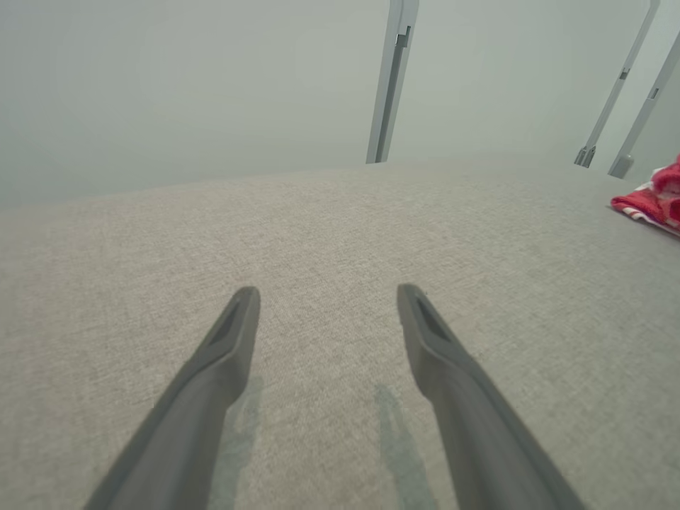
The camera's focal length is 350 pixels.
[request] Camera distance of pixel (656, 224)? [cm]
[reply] 30.4 cm
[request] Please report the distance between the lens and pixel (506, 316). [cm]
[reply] 17.1 cm
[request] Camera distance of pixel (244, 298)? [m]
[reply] 0.094 m
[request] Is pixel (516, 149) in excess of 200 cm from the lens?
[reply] no
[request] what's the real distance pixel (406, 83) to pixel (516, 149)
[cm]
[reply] 53.3 cm
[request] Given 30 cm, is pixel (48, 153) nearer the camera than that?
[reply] no
